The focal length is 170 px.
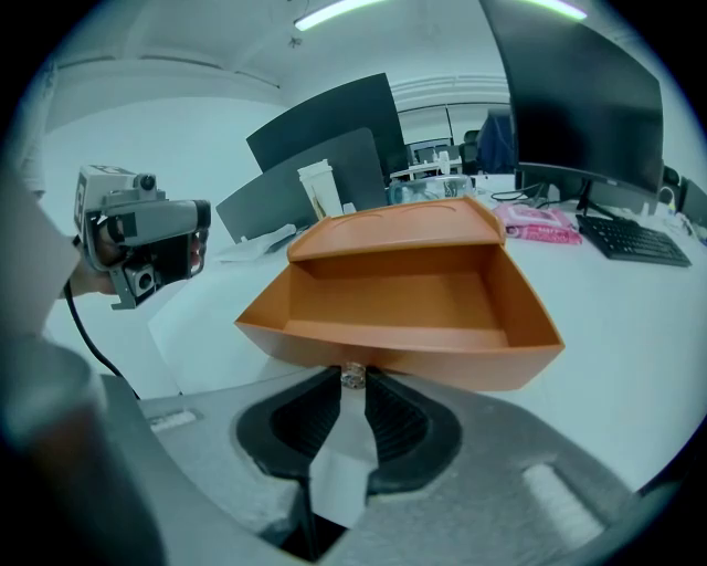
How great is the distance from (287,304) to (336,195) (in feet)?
1.136

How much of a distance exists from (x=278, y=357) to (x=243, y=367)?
0.064 m

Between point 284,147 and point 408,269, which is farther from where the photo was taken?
point 284,147

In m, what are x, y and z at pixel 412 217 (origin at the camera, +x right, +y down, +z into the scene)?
(0.077, -0.086, 0.206)

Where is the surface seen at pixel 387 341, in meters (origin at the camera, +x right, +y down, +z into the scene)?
(0.032, 0.058, 0.155)

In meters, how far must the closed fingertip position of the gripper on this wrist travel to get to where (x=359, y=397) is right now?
0.055

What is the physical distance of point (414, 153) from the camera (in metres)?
2.738

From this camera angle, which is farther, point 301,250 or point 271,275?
point 271,275

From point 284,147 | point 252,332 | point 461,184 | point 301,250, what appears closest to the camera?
point 252,332

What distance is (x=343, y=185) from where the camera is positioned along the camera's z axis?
0.474 m

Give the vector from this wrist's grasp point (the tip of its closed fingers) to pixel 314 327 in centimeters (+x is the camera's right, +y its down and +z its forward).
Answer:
(-4.2, 0.3, 8.7)

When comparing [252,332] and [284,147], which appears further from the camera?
[284,147]

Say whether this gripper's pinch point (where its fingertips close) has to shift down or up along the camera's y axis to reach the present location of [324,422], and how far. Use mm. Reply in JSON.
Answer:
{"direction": "down", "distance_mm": 26}

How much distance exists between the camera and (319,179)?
1.237 ft

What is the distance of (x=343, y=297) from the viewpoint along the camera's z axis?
222 millimetres

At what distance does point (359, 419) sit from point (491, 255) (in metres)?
0.200

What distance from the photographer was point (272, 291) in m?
0.193

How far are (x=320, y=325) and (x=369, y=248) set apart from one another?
10.7 cm

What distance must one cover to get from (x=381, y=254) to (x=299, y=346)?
0.461ft

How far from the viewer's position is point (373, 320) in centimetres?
18.0

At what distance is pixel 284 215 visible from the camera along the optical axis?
0.600 metres

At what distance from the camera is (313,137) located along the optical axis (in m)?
0.513

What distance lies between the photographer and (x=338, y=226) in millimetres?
262

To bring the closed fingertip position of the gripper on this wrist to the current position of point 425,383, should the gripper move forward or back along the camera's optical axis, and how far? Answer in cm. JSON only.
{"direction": "back", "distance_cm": 3.1}

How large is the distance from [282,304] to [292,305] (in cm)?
1.7

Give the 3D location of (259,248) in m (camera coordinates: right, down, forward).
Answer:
(-0.293, -0.103, 0.465)

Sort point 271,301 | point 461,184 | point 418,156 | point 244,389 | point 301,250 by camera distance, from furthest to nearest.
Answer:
point 418,156
point 461,184
point 301,250
point 271,301
point 244,389
